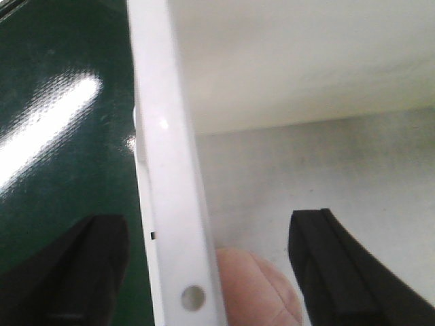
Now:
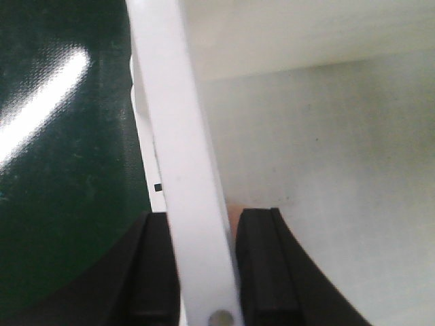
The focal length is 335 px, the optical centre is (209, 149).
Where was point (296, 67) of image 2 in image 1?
[304, 117]
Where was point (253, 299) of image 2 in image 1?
on the gripper
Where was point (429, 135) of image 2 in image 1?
[433, 188]
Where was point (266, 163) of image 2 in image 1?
[271, 209]
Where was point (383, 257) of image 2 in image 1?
hidden
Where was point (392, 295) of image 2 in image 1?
out of view
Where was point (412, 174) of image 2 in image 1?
[415, 226]
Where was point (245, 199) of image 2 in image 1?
[249, 244]
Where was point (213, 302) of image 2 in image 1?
moved
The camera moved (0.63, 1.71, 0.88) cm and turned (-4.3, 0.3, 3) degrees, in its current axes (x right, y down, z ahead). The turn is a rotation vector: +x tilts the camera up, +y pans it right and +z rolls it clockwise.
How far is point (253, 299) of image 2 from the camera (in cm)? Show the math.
Same point in image 1: it moves with the camera, so can't triangulate
Depth by eye ≈ 7.6 cm
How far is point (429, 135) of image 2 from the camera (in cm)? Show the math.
Same point in image 1: (433, 188)
Lens distortion: small
Without the rotation = (433, 188) rotated by (4.3, -0.3, -3) degrees = (431, 151)
Shift in y = 151 − 135 = 16 px
Pixels from centre = 151 − 149 = 2 px
Depth = (focal length × move down − pixels from centre × move ahead) ÷ shift = (335 × 1.71 − 2 × 0.88) ÷ 16 = (572.85 − 1.76) ÷ 16 = 571.09 ÷ 16 = 35.7 cm
